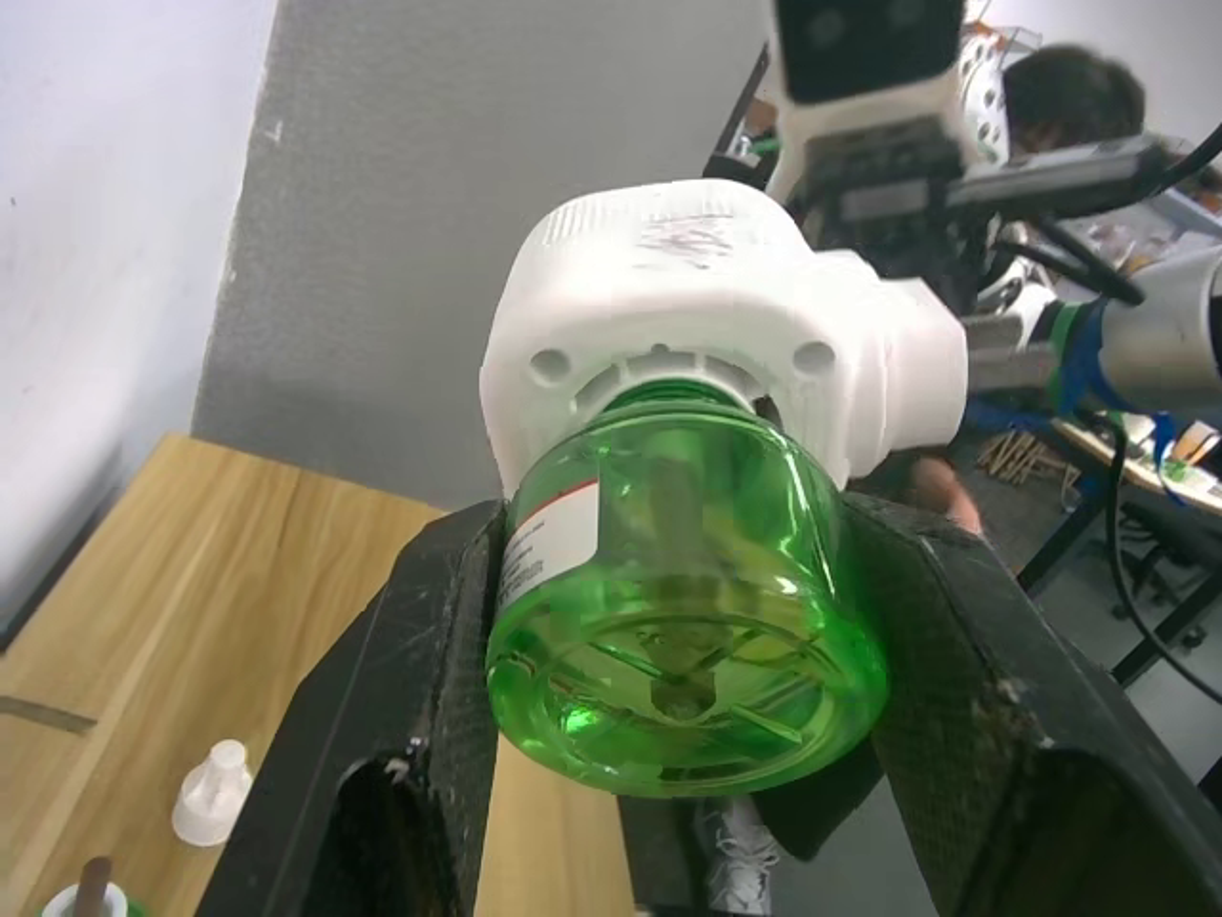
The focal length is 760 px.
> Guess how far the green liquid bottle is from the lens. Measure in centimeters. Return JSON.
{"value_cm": 7.2}
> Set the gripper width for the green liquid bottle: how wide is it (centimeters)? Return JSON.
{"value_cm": 3.8}
